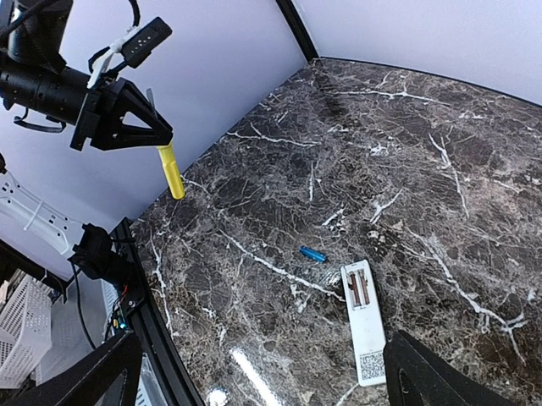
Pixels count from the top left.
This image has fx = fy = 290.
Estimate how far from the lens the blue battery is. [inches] 15.4 inches.
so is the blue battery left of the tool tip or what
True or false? False.
